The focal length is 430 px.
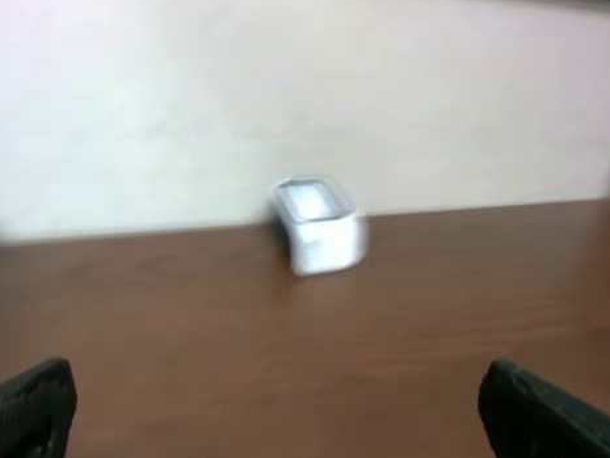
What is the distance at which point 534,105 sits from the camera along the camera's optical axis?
2.627ft

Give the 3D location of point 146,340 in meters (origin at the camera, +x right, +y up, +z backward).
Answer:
(-0.153, -0.107, -0.398)

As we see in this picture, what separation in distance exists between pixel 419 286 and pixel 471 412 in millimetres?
203

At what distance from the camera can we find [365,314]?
1.575 ft

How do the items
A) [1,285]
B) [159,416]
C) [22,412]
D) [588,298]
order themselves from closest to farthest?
[22,412] → [159,416] → [1,285] → [588,298]

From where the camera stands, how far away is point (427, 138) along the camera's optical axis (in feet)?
2.421

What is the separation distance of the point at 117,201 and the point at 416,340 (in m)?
0.429

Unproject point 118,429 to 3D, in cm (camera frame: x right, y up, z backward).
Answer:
(-13.8, -14.9, -30.4)

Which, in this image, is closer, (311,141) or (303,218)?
(303,218)

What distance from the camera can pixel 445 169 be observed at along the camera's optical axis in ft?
2.560

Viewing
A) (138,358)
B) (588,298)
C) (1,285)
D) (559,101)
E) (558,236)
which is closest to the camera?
(138,358)

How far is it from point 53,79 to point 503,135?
2.401 feet

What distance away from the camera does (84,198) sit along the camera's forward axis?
0.562 m

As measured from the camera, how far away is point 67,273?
49.0cm

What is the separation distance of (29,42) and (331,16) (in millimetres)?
386

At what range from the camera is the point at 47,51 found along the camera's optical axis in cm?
48.2

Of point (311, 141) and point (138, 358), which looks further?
point (311, 141)

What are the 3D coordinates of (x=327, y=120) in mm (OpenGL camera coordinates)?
(32, 166, -655)

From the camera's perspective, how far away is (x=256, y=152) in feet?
2.072

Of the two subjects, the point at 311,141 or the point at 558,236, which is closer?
the point at 311,141

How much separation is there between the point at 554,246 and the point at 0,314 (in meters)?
0.782

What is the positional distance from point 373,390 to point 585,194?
0.827 metres

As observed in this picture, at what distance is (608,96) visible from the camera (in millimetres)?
864
